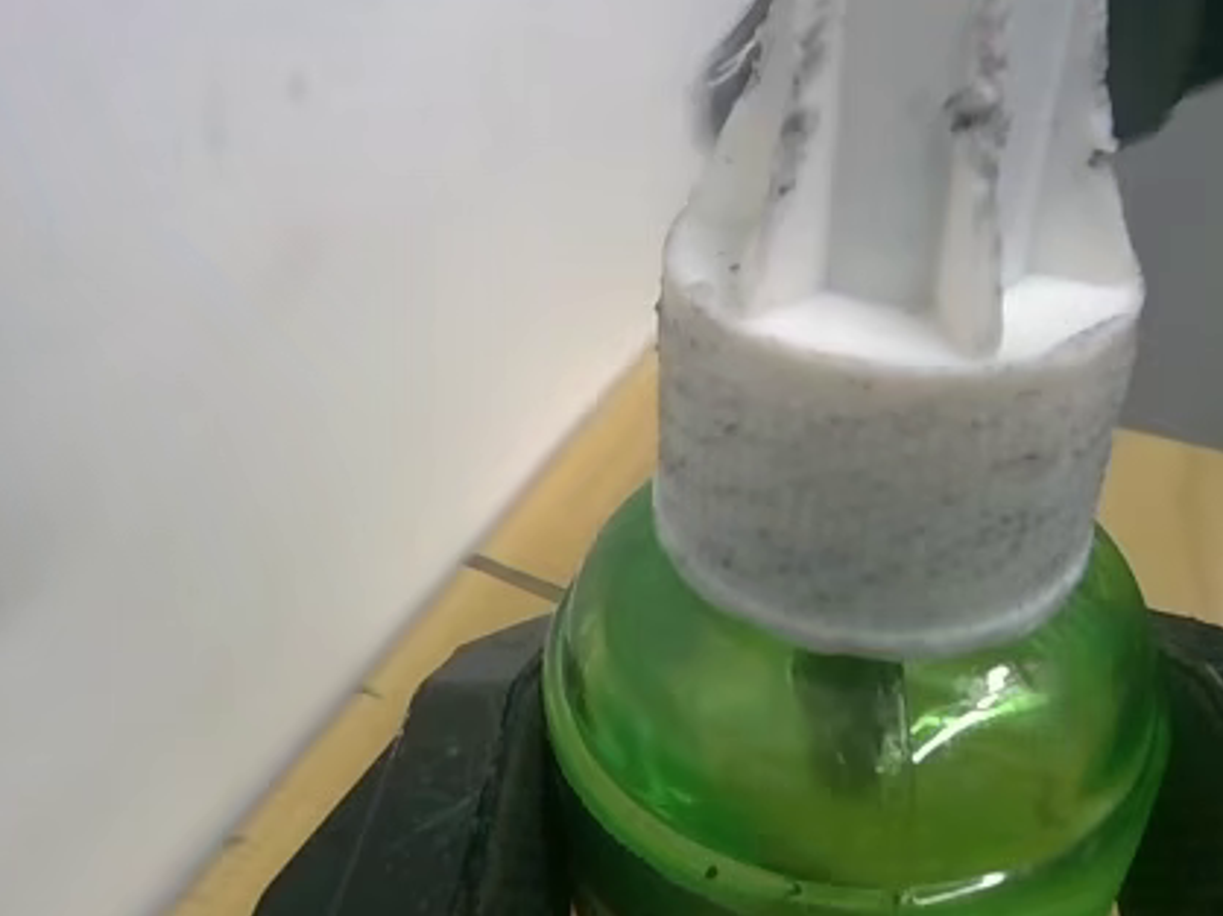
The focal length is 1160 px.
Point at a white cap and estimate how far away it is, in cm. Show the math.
Pixel: (902, 291)
Edge pixels: (669, 248), (1132, 256)
Apparent span = √((1132 − 669)² + (256 − 248)²) = 463 px
Real span ≈ 2.3 cm
Distance = focal length × real span ÷ apparent span = 1160 × 2.3 ÷ 463 = 5.8 cm
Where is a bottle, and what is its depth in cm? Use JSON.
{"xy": [849, 668], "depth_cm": 6.2}
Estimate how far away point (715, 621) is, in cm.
6.3
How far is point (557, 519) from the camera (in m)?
0.43
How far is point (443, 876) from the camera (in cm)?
6.1
